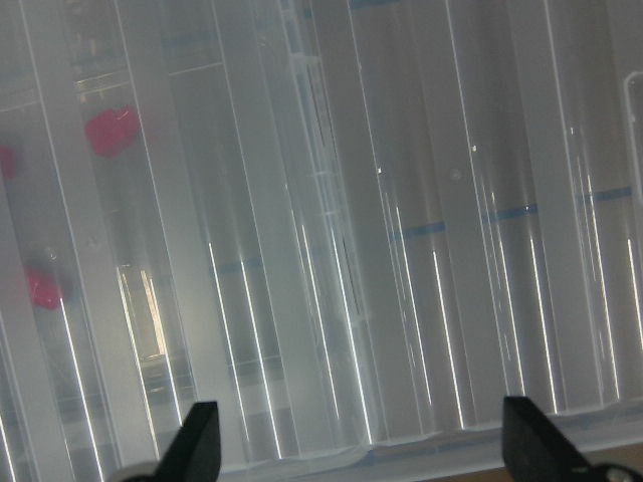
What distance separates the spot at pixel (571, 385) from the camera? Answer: The depth is 32.4 cm.
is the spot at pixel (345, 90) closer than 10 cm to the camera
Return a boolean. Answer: false
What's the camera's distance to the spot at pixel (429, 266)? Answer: Its depth is about 32.1 cm.
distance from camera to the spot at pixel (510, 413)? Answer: Looks like 13.8 cm.
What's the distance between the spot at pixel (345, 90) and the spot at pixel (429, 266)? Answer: Roughly 13.2 cm.
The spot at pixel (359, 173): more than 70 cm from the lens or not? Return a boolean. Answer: false
